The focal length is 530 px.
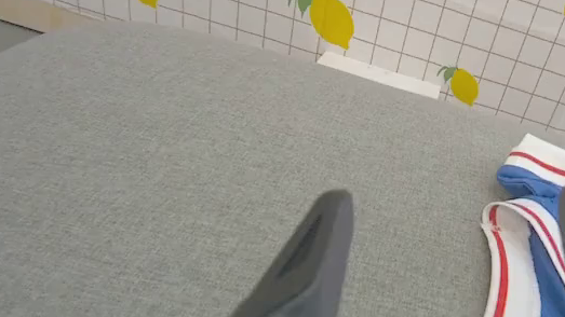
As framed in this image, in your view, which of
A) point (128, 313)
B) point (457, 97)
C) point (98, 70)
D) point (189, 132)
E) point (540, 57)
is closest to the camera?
point (128, 313)

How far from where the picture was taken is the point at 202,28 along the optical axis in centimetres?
104.6

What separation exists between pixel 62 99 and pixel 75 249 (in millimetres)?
135

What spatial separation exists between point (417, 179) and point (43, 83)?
0.799ft

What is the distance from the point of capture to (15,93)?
37.0 centimetres

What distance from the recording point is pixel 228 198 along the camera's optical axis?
290 millimetres

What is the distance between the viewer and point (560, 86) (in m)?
0.84

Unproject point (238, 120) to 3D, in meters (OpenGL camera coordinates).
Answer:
(-0.026, 0.024, -0.354)

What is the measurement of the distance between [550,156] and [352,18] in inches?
26.44

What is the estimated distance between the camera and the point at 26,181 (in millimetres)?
298

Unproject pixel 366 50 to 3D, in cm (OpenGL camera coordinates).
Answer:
(14.8, 19.6, -94.7)

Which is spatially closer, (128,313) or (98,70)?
(128,313)

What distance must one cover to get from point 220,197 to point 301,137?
2.96 inches

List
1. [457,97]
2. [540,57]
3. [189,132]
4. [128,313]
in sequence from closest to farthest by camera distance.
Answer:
[128,313] → [189,132] → [540,57] → [457,97]

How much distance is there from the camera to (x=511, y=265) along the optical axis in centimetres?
25.1

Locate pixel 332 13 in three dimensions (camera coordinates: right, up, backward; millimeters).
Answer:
(86, 254, -937)

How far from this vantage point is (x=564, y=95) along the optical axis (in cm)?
84.5

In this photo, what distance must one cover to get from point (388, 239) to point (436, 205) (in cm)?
4.6

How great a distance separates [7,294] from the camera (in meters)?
0.24

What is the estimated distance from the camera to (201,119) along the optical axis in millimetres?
351

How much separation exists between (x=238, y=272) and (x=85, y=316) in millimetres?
59

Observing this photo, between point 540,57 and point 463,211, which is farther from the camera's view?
point 540,57

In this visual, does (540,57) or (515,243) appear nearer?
(515,243)
